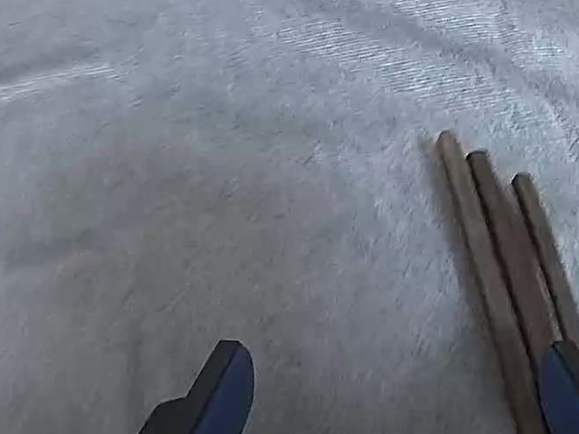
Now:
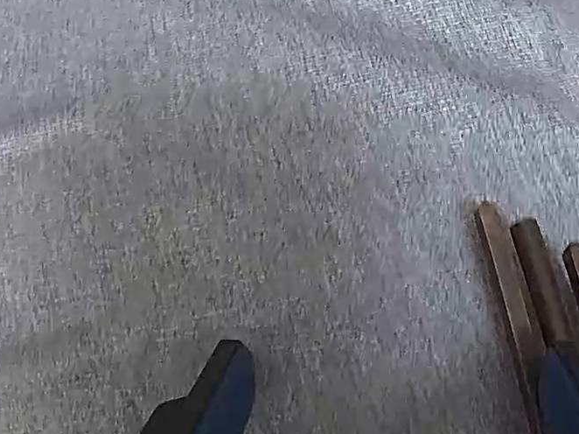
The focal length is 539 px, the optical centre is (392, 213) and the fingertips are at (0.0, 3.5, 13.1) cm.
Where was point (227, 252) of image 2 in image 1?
[226, 170]
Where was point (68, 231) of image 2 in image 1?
[83, 149]
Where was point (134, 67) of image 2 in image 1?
[147, 26]
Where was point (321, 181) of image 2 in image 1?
[306, 120]
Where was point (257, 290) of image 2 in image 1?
[249, 202]
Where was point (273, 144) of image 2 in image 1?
[266, 89]
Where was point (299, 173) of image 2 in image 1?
[288, 113]
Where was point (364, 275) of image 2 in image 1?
[340, 197]
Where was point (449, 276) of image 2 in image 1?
[412, 202]
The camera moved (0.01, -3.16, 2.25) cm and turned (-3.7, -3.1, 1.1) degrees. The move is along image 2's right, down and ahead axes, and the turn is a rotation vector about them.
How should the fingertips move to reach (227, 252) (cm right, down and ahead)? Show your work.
In image 1: (226, 170)
Lens distortion: small
Without the rotation = (226, 170) rotated by (3.7, 3.1, -1.1) degrees = (255, 139)
Parallax in y = 139 - 252 = -113 px
Pixels from centre = 139 - 213 = -74 px
Depth = (focal length · move down - pixels from centre · move ahead) / parallax = (539 · (-3.16) - (-74) · 2.25) / (-113) = (-1703.24 - (-166.5)) / (-113) = -1536.74 / (-113) = 13.6 cm
Right of the camera ≈ -4.3 cm
Down from the camera ≈ 1.0 cm
Offset = (right, down, depth) - fingertips = (-4.3, 1.0, 13.6) - (0.0, 3.5, 13.1) = (-4.3, -2.5, 0.5) cm
Between the fingers? no
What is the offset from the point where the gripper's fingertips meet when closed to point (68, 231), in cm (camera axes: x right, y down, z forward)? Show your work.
In image 1: (83, 149)
Lens distortion: too large to triangulate
Depth by eye ≈ 12.8 cm
Right of the camera ≈ -8.8 cm
Down from the camera ≈ 0.5 cm
Offset = (right, down, depth) - fingertips = (-8.8, 0.5, 12.8) - (0.0, 3.5, 13.1) = (-8.8, -3.0, -0.3) cm
Between the fingers? no
